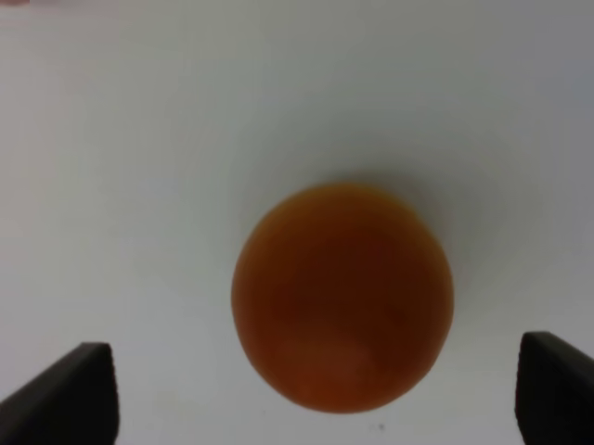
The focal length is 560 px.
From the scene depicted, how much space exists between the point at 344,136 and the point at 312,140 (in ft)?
0.038

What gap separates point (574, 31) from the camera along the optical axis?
0.614 ft

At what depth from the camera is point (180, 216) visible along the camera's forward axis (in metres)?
0.208

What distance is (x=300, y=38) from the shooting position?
0.634 ft

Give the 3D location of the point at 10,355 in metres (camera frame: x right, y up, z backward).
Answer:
(-0.112, -0.051, -0.222)

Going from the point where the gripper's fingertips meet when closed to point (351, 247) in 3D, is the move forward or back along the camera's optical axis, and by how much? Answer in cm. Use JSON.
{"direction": "forward", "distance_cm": 4.7}

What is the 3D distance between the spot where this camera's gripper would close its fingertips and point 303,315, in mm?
44

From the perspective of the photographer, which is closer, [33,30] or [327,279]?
[327,279]

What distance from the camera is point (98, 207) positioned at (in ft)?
0.686

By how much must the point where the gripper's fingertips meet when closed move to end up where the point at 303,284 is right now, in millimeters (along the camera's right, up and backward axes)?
(-1, 12, -46)

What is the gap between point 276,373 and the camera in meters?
0.169

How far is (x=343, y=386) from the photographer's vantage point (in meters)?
0.162

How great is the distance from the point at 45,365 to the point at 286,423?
0.096 metres

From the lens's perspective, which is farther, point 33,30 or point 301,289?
point 33,30

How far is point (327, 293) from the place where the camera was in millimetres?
163

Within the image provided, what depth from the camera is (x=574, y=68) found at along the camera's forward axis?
189 millimetres

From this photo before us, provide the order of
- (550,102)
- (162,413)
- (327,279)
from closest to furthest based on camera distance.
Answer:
(327,279), (550,102), (162,413)

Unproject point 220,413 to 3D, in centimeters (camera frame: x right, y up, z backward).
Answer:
(-3.1, -7.3, -22.1)

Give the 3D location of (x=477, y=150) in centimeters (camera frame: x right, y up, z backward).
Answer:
(6.2, 2.6, -19.6)

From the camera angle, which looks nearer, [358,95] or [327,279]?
[327,279]

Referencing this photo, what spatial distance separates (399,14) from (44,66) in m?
0.125

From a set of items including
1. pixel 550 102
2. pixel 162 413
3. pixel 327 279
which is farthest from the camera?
pixel 162 413

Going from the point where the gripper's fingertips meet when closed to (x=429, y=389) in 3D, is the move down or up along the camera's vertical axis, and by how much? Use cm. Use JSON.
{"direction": "down", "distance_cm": 3.3}

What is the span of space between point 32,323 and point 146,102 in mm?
96

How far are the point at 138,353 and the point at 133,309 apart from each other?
1.8 centimetres

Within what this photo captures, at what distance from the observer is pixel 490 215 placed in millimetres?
200

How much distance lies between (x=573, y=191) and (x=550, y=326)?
4.9 cm
